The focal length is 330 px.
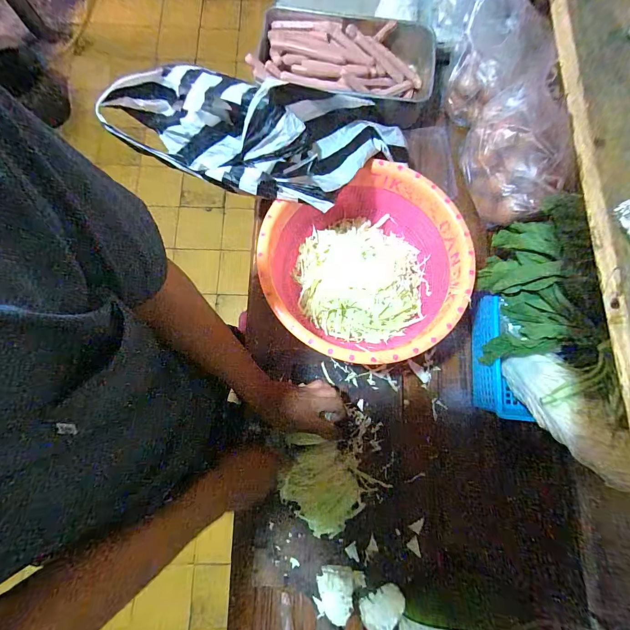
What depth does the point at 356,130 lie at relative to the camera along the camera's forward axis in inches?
21.42

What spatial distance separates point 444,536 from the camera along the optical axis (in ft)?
1.765

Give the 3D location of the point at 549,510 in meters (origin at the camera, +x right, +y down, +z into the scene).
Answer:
(0.361, 0.301, 0.511)

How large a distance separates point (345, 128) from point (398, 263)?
23.4cm

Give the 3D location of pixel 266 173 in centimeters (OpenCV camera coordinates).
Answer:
(-6.9, -20.3, 47.5)

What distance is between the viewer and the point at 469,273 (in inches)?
19.52

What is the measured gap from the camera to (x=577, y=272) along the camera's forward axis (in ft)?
1.397

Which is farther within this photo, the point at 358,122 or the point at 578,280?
the point at 358,122

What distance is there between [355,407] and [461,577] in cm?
30.0

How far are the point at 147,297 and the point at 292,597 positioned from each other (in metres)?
0.511

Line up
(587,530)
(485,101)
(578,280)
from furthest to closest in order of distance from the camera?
1. (485,101)
2. (587,530)
3. (578,280)

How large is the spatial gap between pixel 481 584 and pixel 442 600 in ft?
0.213

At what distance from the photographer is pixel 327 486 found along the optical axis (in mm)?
521

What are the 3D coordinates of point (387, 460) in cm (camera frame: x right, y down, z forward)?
(12.5, 25.0, 57.1)

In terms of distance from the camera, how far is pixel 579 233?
1.444ft

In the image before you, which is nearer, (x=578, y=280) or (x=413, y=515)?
(x=578, y=280)

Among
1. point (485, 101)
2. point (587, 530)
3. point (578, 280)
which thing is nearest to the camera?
point (578, 280)

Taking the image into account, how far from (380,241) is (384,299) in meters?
0.113

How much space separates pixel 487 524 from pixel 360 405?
0.887ft

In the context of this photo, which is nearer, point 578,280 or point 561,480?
point 578,280

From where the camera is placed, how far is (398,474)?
0.570 meters

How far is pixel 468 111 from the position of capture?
675 millimetres

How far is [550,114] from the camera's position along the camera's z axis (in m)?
0.539
